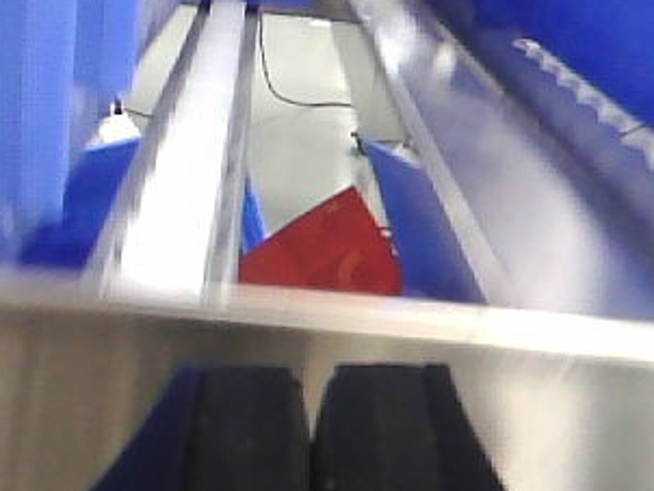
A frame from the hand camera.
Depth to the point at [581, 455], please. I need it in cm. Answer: 23.0cm.
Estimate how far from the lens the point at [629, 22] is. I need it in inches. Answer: 18.6in.
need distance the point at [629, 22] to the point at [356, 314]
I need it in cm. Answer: 30.0cm.
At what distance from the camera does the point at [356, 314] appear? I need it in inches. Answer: 8.9in.
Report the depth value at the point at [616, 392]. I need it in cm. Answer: 22.9cm.
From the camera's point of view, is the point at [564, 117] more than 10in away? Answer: Yes.
